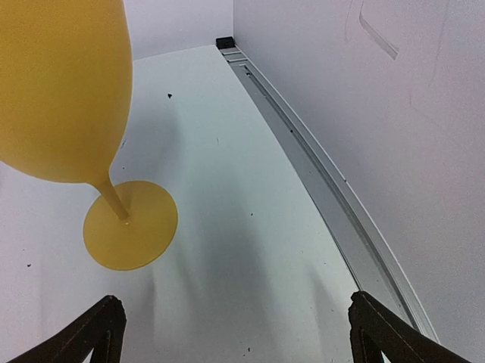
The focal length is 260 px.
<question>How far apart are the jaw tips and the metal rail at (326, 178) (mm)? Leave out the unit.</question>
<answer>165</answer>
